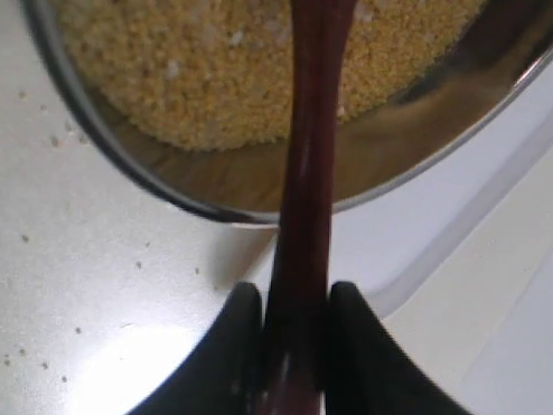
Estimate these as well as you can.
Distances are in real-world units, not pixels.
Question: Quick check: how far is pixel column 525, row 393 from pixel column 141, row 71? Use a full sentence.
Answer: distance from pixel column 525, row 393 to pixel column 141, row 71 is roughly 0.800 m

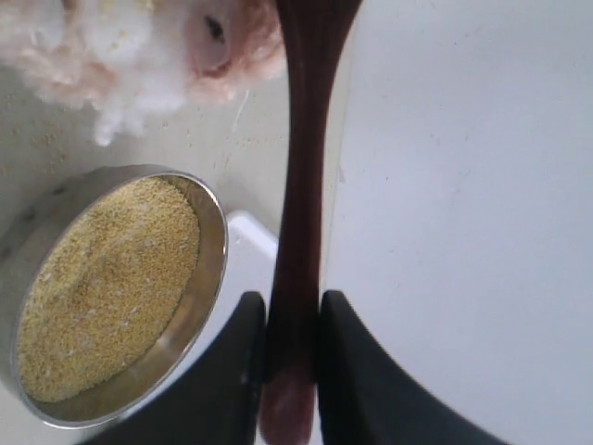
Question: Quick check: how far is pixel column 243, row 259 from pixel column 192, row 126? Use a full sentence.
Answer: distance from pixel column 243, row 259 to pixel column 192, row 126 is roughly 0.162 m

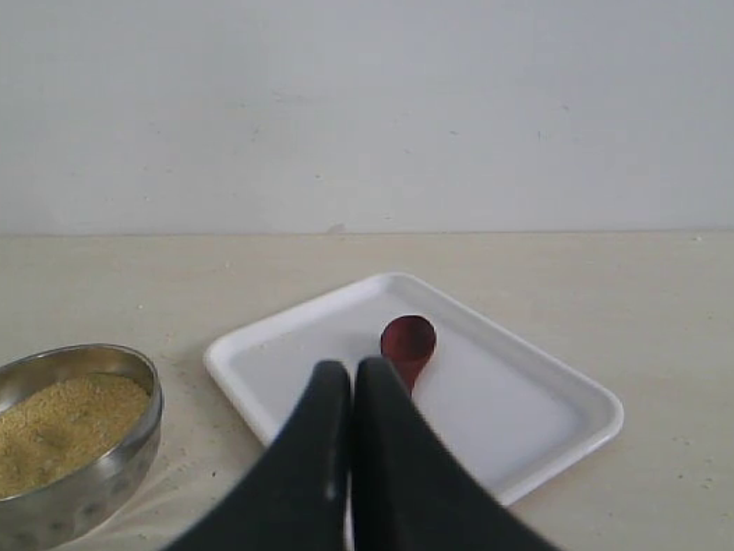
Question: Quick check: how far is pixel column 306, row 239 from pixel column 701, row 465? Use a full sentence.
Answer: distance from pixel column 306, row 239 to pixel column 701, row 465 is roughly 0.441 m

